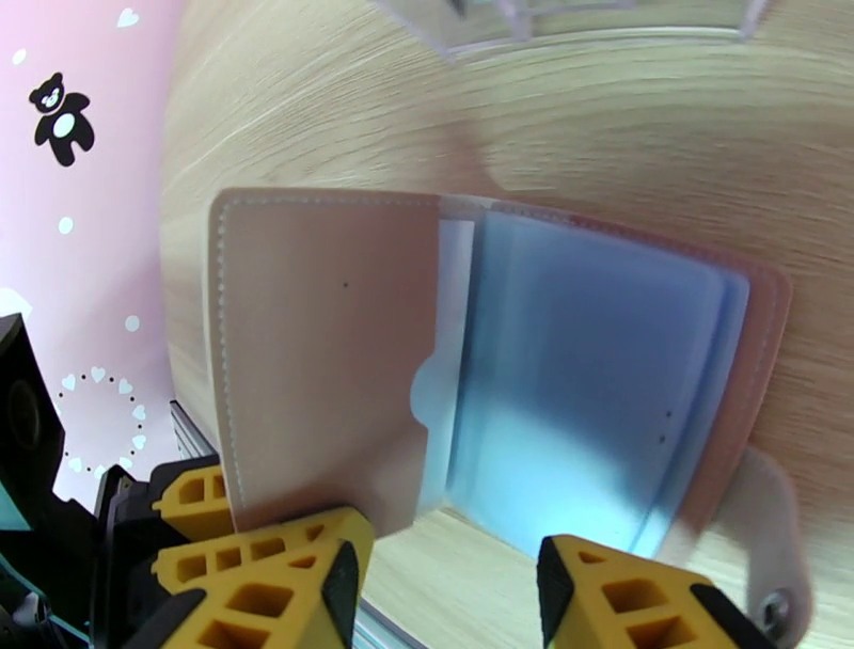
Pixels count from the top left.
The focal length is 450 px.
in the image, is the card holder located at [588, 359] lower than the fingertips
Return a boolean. False
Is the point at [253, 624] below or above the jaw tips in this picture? Below
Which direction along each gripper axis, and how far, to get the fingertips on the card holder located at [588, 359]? Right: 35 millimetres, up: 29 millimetres, forward: 36 millimetres
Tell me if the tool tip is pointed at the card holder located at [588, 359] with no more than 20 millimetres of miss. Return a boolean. False
